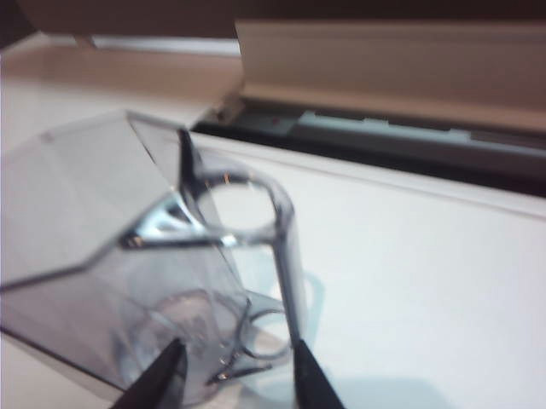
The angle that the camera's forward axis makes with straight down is 48 degrees.
